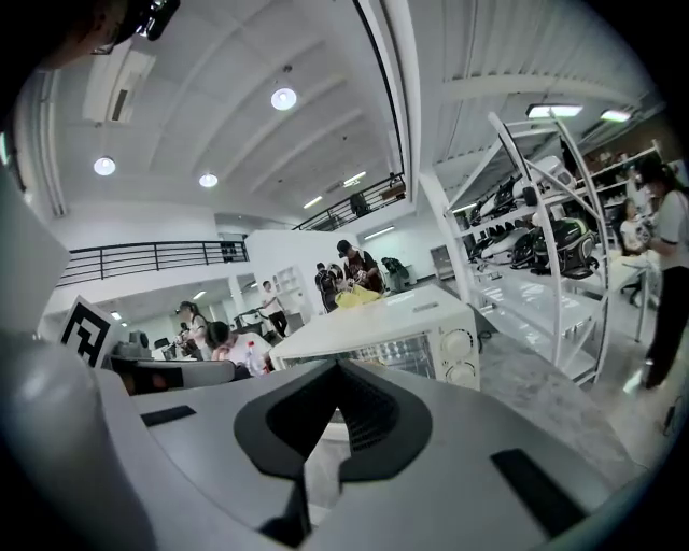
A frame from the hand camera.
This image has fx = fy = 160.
Question: Is the surface at (282, 220) more in the foreground than the oven at (415, 334)?
Answer: No

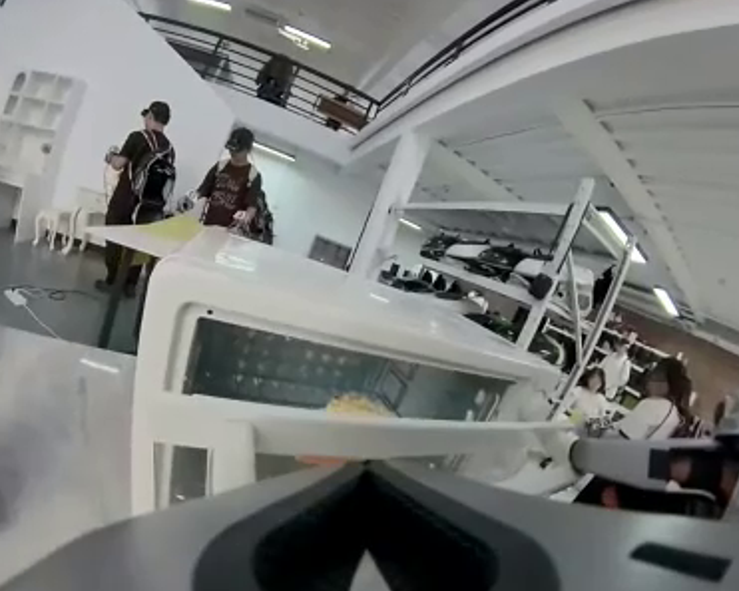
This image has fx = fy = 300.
Question: Is the surface at (140, 496) more in the foreground than the surface at (598, 221)?
Answer: Yes

